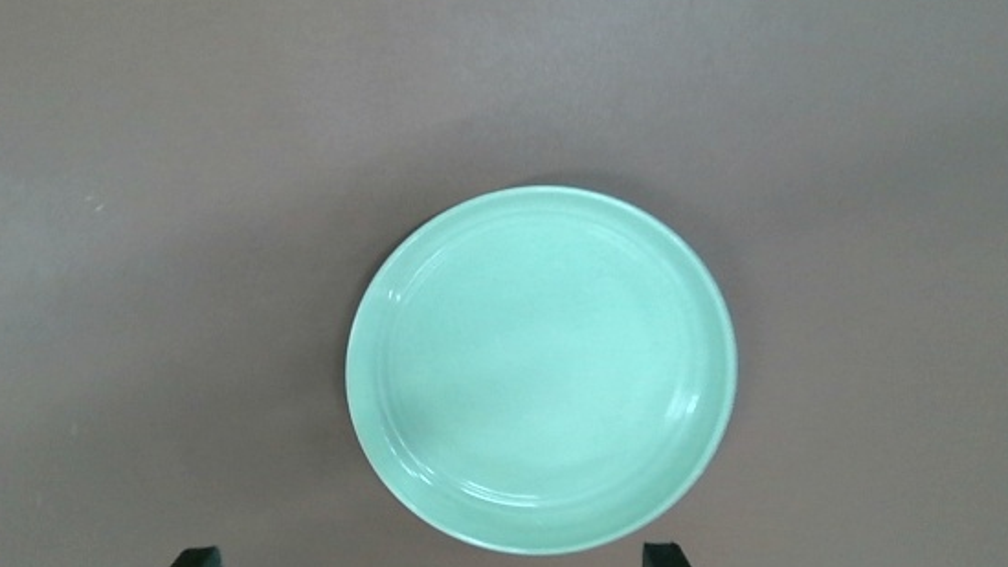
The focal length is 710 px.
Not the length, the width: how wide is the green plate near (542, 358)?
0.20 m

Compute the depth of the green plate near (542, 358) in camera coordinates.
0.38 m

